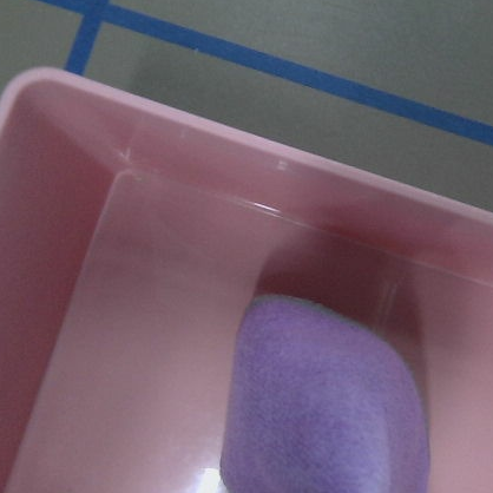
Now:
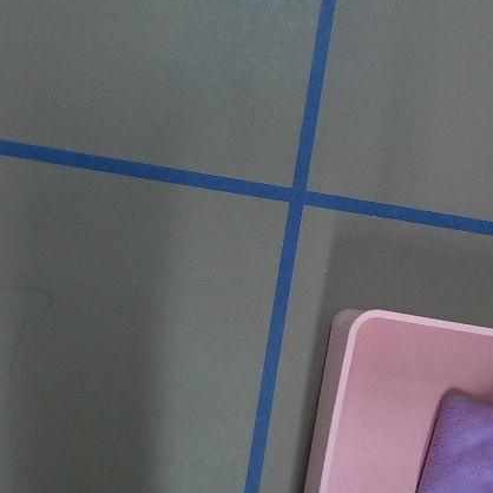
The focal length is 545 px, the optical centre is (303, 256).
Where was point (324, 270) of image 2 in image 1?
hidden
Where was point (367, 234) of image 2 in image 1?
[180, 71]
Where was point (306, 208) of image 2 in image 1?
[104, 25]
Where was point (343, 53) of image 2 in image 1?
out of view
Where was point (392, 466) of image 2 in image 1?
[166, 389]
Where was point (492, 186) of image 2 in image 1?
[360, 37]
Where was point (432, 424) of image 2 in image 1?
[232, 340]
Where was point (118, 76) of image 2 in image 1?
out of view
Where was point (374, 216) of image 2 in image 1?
[194, 49]
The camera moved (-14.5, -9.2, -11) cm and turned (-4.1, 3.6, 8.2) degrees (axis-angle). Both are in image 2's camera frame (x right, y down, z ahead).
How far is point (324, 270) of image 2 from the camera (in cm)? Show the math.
In image 1: hidden, so can't triangulate
Depth: about 38.8 cm
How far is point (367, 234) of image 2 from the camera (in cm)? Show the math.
In image 1: (180, 71)
Lens distortion: small
With the camera's turn undone = (180, 71) rotated by (4.1, -3.6, -8.2) degrees = (110, 46)
Disparity in x = 110 - 367 = -257 px
Pixels from centre = 110 - 303 = -193 px
Depth = (focal length * move right - pixels from centre * move ahead) / disparity = (545 * (-14.5) - (-193) * (-11)) / (-257) = (-7902.5 - 2123) / (-257) = -10025.5 / (-257) = 39.0 cm
